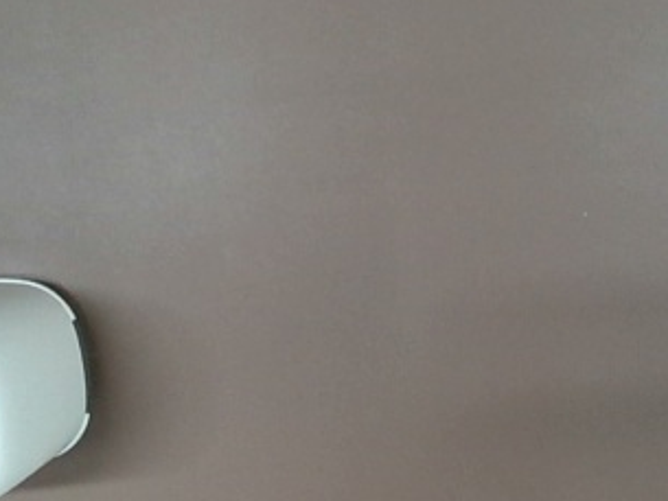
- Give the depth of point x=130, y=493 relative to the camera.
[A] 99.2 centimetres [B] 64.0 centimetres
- [B] 64.0 centimetres
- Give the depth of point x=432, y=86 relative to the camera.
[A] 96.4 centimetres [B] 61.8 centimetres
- [B] 61.8 centimetres
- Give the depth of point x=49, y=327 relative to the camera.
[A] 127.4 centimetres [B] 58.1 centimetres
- [B] 58.1 centimetres
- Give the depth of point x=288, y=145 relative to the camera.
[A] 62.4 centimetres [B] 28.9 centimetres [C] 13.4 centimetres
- [A] 62.4 centimetres
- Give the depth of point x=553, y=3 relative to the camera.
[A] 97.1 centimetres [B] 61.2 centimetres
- [B] 61.2 centimetres
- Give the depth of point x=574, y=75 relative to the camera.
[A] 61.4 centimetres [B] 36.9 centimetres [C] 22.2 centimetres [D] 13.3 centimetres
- [A] 61.4 centimetres
